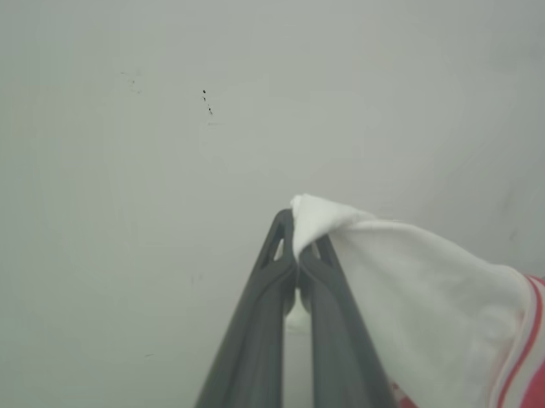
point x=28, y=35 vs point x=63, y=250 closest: point x=28, y=35
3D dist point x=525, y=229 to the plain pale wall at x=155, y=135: 0.83 m
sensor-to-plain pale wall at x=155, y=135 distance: 0.46 m
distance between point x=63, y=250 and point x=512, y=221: 0.88 m
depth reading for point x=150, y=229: 0.49 m
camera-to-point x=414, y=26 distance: 0.53 m
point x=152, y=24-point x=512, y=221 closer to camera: point x=152, y=24
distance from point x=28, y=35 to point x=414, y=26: 0.57 m
